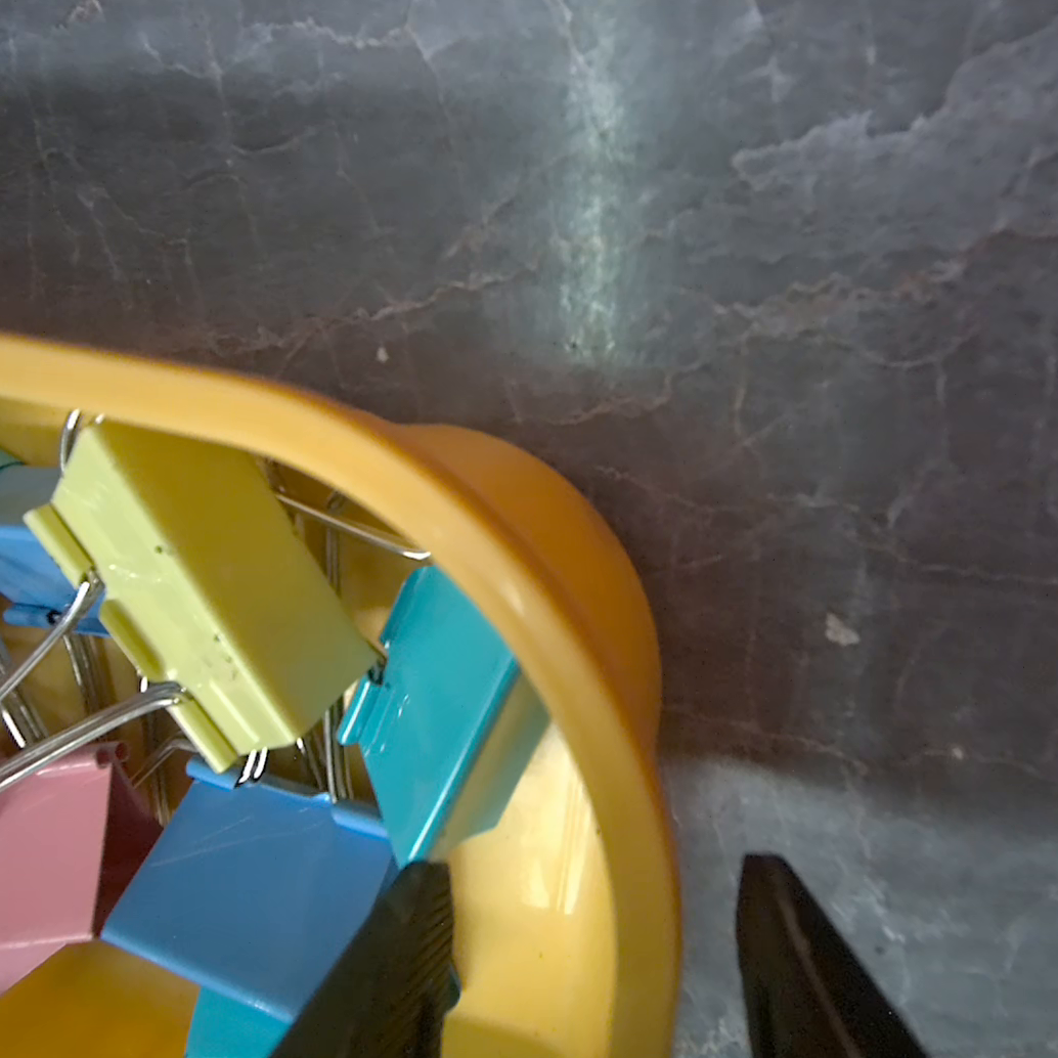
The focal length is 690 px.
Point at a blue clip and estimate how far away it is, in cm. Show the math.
Position in the image: (450, 719)
Opposite edges: (381, 635), (495, 824)
Size in pixels = √((495 − 381)² + (824 − 635)²) = 221 px
Physical size ≈ 3.7 cm
Depth = focal length × physical size ÷ size in pixels = 690 × 3.7 ÷ 221 = 11.6 cm
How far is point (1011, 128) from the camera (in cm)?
9.9
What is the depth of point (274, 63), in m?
0.13
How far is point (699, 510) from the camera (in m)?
0.12
